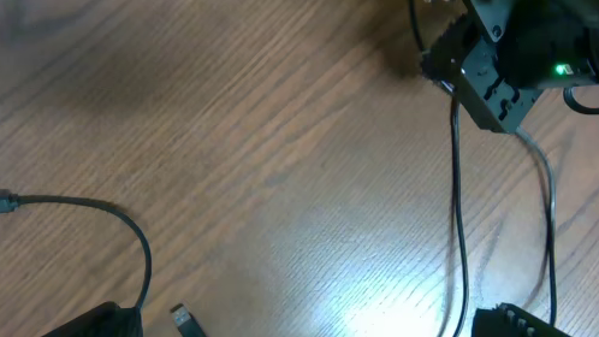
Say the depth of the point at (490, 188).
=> 36.4 centimetres
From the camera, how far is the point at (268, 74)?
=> 35.1 centimetres
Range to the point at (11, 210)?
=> 32.0 centimetres
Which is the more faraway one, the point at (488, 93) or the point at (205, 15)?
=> The point at (205, 15)
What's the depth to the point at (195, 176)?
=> 33.9 centimetres
